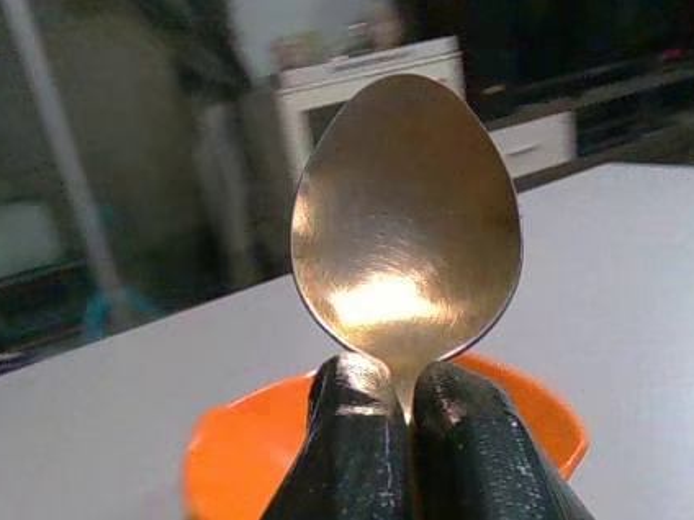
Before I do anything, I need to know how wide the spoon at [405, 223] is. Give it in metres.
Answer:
~0.045 metres
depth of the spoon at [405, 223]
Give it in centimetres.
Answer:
~12.2 centimetres
